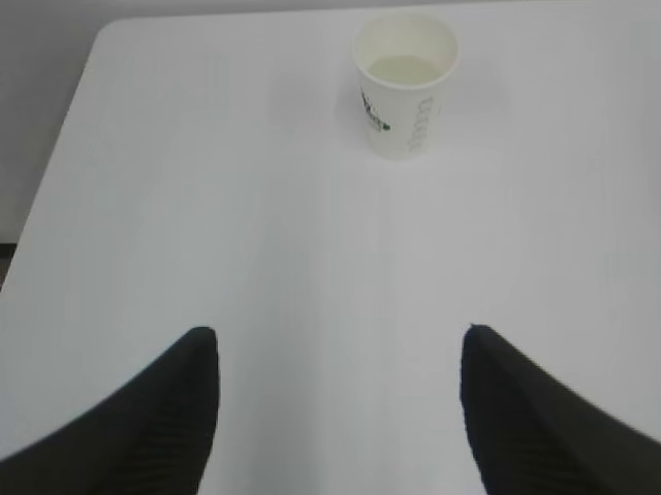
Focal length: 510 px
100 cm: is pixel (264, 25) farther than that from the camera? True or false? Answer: False.
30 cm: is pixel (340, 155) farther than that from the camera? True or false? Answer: True.
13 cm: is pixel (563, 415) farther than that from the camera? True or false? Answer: False.
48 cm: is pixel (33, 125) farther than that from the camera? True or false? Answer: True.
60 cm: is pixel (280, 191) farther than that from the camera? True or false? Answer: False.
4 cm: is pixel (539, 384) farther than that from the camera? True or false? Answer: True.
